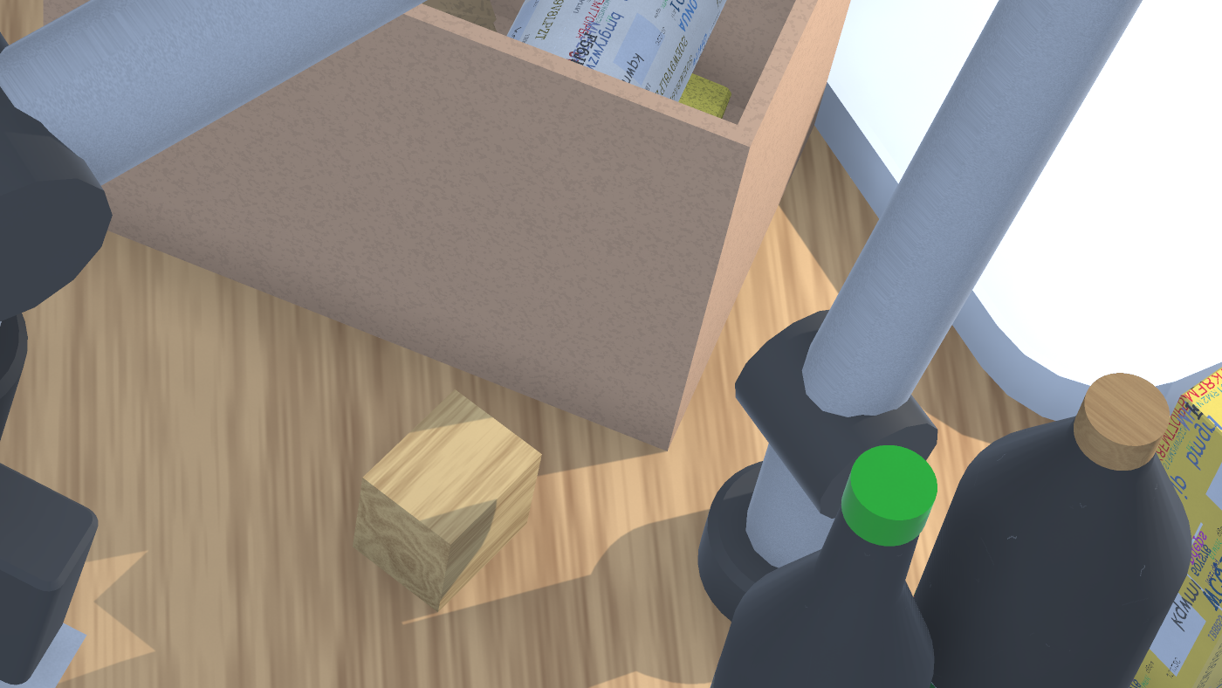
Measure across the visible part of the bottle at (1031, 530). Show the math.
Real size ≈ 8.9 cm
Endpoints: (940, 530), (1190, 530)
Size in the image = 1190 - 940 = 250 px
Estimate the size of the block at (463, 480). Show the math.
Real size ≈ 8.1 cm
Endpoints: (378, 566), (512, 432)
Size in the image = √((512 - 378)² + (566 - 432)²) = 190 px
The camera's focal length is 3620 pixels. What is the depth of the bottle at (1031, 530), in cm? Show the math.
Distance from the camera = focal length × real size / size in the image = 3620 × 8.9 / 250 = 128.9 cm
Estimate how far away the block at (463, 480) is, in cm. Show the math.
Distance from the camera = focal length × real size / size in the image = 3620 × 8.1 / 190 = 154.3 cm
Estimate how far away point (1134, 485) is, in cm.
125.7
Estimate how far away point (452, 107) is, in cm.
145.0
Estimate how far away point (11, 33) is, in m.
1.662
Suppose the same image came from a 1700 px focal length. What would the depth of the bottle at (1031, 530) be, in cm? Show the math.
Distance from the camera = focal length × real size / size in the image = 1700 × 8.9 / 250 = 60.5 cm
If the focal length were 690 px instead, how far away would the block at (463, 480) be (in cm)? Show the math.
Distance from the camera = focal length × real size / size in the image = 690 × 8.1 / 190 = 29.4 cm
